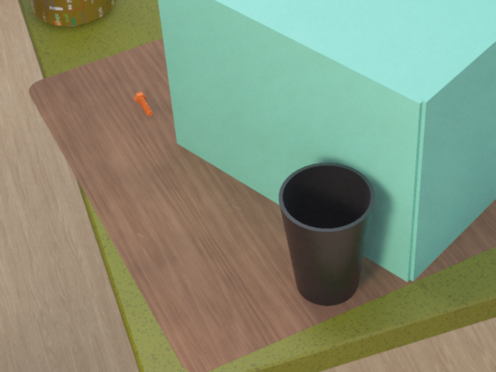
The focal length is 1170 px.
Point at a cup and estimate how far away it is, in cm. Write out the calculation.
Pixel: (326, 249)
Endpoints: (306, 299), (333, 163)
Span in pixels = sqrt((333 - 306)**2 + (299 - 163)**2) = 139 px
Real span ~ 11.3 cm
Depth = focal length * real span / span in pixels = 1170 * 11.3 / 139 = 95.1 cm
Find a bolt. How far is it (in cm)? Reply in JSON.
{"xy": [142, 101], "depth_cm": 110.4}
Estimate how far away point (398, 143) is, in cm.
84.8
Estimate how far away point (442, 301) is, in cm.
92.7
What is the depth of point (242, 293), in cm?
94.3
